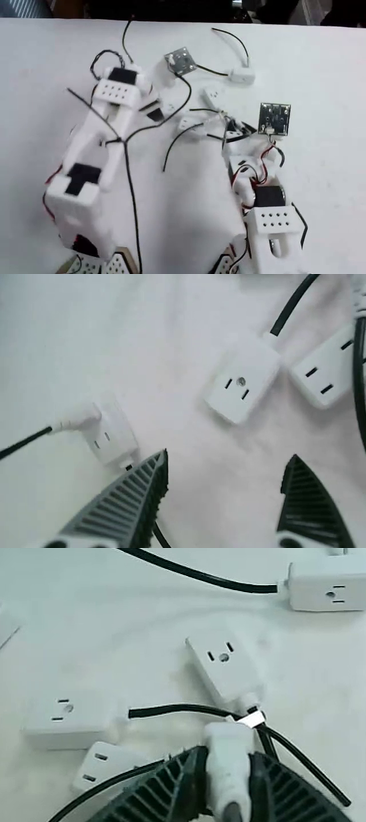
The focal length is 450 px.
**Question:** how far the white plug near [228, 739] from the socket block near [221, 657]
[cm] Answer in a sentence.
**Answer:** It comes to 11.7 cm.

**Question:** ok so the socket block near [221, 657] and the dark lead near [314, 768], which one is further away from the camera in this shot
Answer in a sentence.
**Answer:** The socket block is the farther one.

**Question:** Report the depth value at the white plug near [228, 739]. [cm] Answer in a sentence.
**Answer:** That's 14.2 cm.

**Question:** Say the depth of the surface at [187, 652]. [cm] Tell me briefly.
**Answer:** Depth: 28.9 cm.

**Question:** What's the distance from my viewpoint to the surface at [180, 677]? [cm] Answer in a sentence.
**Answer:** The surface at [180, 677] sits about 27.9 cm away.

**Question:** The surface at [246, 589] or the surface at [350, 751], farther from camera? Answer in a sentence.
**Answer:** The farther one is the surface at [246, 589].

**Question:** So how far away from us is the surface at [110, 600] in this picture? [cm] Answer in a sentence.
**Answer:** It's roughly 33.2 cm from the lens.

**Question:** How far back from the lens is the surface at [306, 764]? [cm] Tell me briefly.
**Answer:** Close to 22.2 cm.

